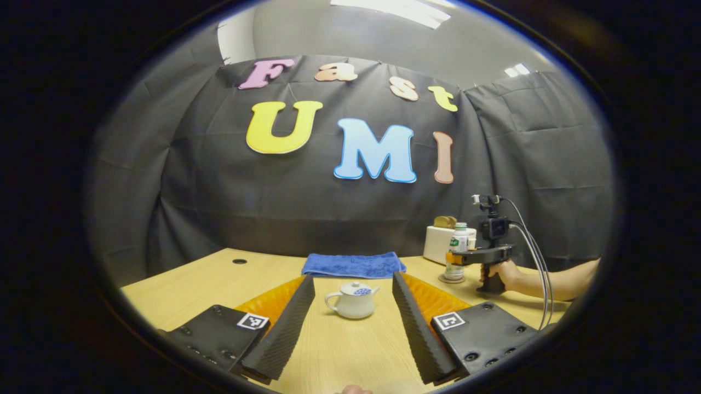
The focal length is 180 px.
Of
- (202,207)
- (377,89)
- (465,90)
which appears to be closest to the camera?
(202,207)

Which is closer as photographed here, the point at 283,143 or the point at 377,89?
the point at 283,143

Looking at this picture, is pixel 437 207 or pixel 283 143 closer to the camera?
pixel 283 143

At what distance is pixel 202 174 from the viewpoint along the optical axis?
60.3cm

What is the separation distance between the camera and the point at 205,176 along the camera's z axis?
607 millimetres

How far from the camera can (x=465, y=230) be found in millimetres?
464

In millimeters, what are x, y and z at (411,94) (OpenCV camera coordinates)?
(379, -737, 848)

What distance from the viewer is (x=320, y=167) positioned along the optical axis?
27.83 inches

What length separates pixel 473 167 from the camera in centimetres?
81.8

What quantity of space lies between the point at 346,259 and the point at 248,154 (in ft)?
2.144

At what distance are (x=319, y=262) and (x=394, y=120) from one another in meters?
0.820

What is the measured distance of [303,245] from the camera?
0.691 m

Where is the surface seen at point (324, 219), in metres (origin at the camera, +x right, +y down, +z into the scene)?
(-0.104, 0.091, 0.697)

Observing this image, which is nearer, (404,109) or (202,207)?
(202,207)

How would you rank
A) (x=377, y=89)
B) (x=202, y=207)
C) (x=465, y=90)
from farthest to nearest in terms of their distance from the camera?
(x=465, y=90), (x=377, y=89), (x=202, y=207)

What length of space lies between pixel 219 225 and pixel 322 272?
21.06 inches

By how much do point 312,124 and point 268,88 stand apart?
420 mm

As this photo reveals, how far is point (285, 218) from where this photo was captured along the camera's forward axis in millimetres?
675

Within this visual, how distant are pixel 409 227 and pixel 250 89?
121.7cm

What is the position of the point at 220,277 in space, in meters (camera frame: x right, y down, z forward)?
(-0.392, 0.267, 0.369)

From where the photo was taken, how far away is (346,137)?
73.7 cm

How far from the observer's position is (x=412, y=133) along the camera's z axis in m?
0.801

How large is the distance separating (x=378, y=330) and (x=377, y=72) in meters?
1.373
